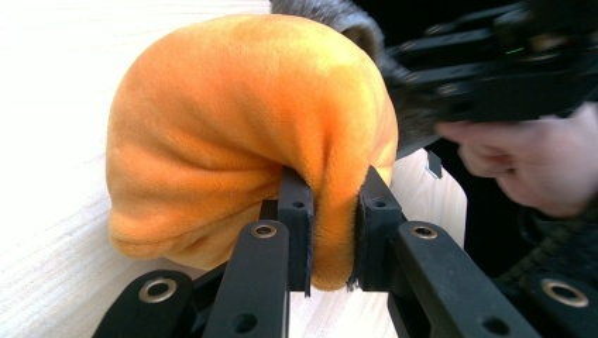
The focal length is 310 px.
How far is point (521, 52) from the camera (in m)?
0.160
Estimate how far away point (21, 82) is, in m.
0.165
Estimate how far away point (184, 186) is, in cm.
9.2
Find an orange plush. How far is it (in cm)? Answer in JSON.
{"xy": [233, 120], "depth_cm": 8.3}
